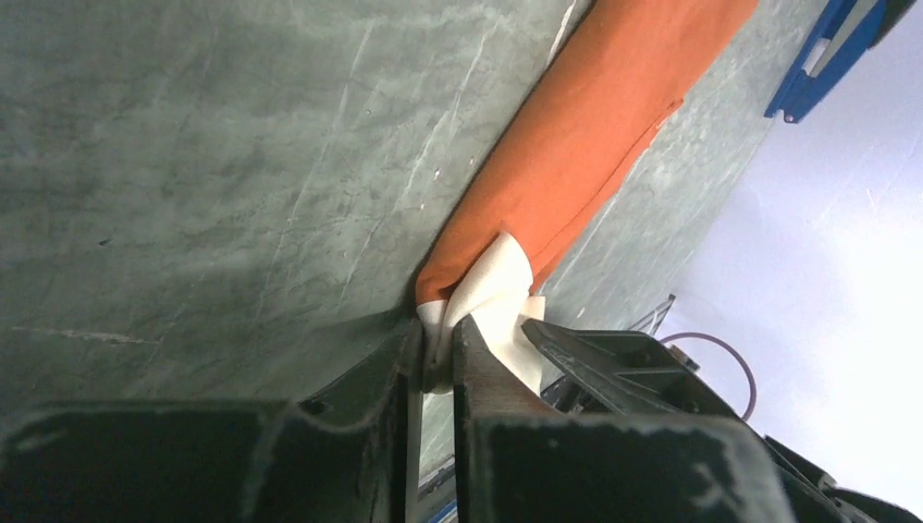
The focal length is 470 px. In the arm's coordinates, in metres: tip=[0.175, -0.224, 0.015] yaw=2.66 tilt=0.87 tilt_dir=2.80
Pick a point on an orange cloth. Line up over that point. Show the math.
Orange cloth: at (645, 44)
Going straight down, the gripper lands at: (423, 307)
Gap right in the picture ~ 0.091 m
Gap up in the picture ~ 0.062 m
Picture right, in the arm's axes = (cos(yaw), sin(yaw)) = (cos(2.66), sin(2.66)) = (-0.886, 0.463)
Picture up, in the arm's axes = (-sin(yaw), cos(yaw)) = (-0.463, -0.886)
Move = gap right * picture right + gap up * picture up = 0.091 * (-0.886, 0.463) + 0.062 * (-0.463, -0.886) = (-0.109, -0.013) m
New position = tip + move = (0.175, -0.224) + (-0.109, -0.013) = (0.066, -0.237) m
Distance to move = sqrt((-0.109)**2 + (-0.013)**2) = 0.110 m
Lined up before the move (within 0.02 m)? 0.110 >= 0.02, so no
